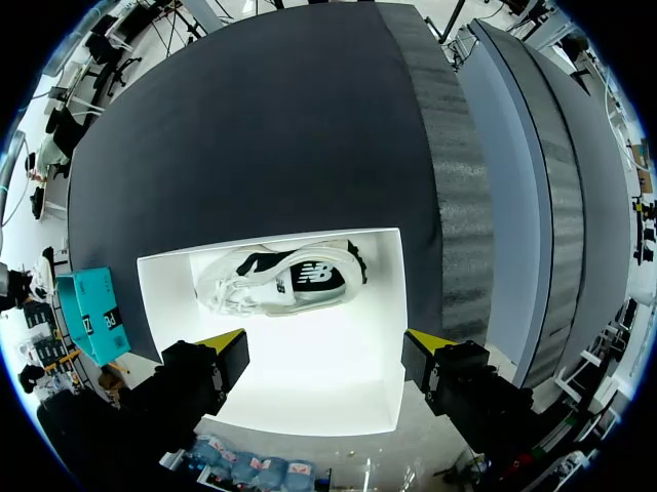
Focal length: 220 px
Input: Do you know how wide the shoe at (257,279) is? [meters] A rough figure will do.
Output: That'd be about 0.09 m.
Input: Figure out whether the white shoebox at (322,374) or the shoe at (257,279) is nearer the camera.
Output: The shoe is nearer the lens.
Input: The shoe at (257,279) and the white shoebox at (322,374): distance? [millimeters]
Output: Straight line: 240 mm.
